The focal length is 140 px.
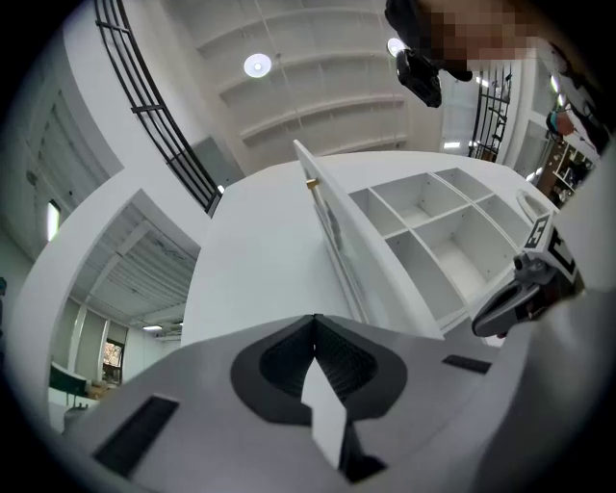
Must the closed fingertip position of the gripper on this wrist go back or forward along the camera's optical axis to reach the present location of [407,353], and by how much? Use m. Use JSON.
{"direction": "back", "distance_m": 0.059}

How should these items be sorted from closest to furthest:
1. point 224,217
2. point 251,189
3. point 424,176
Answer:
point 424,176 → point 224,217 → point 251,189

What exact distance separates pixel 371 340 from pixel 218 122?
4.096 m

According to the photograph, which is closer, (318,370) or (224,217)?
(318,370)

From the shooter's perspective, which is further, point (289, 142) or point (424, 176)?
point (289, 142)

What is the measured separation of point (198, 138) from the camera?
2466 millimetres

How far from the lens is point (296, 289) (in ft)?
2.339

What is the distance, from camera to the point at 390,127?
3.532 metres

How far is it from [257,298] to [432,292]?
2.604 ft

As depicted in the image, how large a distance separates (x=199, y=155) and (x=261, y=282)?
14.875ft

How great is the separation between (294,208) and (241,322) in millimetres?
877

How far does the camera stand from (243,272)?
87.6 cm

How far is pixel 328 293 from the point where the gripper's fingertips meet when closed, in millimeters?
579

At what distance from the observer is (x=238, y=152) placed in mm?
3007

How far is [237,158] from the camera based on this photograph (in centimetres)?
287.9

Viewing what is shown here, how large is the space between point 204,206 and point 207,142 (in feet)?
9.490

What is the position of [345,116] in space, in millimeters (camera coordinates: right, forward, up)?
(942, 3238, 3638)

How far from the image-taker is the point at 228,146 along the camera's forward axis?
255.3 centimetres

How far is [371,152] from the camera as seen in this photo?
4.955ft

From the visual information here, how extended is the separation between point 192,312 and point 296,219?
3.320 feet

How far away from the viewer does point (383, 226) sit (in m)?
0.646

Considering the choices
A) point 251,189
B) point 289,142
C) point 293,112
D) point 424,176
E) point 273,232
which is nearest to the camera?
point 424,176

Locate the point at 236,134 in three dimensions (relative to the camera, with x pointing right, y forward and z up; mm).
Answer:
(-2007, 3082, 2977)

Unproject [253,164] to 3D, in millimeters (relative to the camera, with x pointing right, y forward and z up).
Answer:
(-1716, 3837, 2419)

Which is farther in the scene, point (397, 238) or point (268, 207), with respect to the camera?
point (268, 207)

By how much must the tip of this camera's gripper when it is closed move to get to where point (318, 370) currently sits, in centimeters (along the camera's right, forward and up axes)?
(1.8, 35.5, -43.3)

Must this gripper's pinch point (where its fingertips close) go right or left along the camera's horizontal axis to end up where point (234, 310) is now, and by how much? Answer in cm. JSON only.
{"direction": "left", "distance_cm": 44.2}
